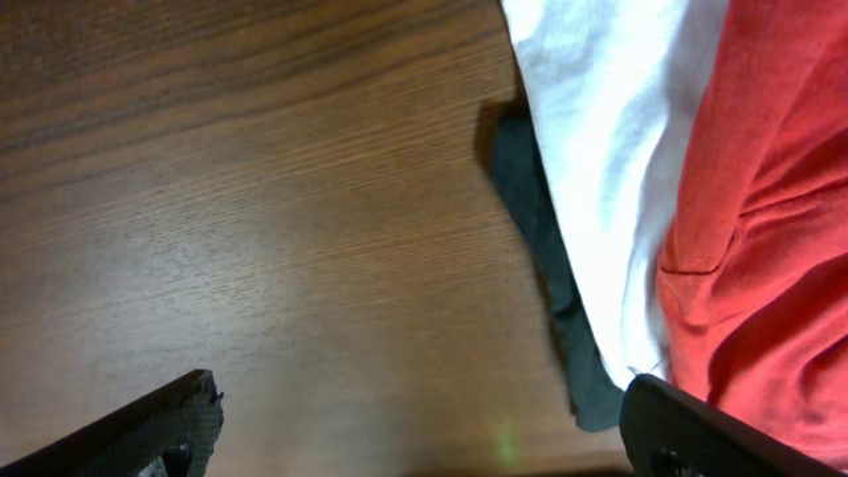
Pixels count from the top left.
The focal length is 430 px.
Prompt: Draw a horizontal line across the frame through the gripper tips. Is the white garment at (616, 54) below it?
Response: no

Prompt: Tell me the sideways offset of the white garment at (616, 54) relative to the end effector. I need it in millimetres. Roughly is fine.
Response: right by 65 millimeters

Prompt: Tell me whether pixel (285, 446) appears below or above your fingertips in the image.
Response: below

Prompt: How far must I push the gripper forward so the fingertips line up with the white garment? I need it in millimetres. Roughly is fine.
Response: approx. 82 millimeters

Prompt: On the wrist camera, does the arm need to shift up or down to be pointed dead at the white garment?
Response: up

